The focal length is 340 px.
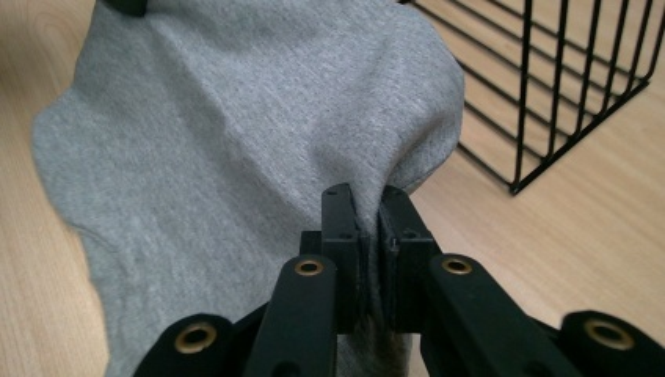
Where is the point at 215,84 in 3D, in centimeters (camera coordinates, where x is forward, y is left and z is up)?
(17.5, 6.0, 5.3)

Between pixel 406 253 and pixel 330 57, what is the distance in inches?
4.71

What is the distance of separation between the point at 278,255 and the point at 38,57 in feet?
0.887

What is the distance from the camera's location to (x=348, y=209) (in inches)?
3.54

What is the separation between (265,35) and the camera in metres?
0.172

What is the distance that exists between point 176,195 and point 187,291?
0.055 m

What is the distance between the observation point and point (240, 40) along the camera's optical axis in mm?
175

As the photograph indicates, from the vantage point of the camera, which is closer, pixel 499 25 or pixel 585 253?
pixel 585 253

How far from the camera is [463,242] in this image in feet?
0.610

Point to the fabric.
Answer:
(236, 134)

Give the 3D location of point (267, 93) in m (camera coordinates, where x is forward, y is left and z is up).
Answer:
(0.168, 0.032, 0.047)

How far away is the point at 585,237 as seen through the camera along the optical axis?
0.616 feet

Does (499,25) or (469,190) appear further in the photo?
(499,25)

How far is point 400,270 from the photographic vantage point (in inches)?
3.00

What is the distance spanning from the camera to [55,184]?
0.200 meters

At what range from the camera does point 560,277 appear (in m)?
0.176

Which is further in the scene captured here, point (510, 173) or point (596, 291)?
point (510, 173)
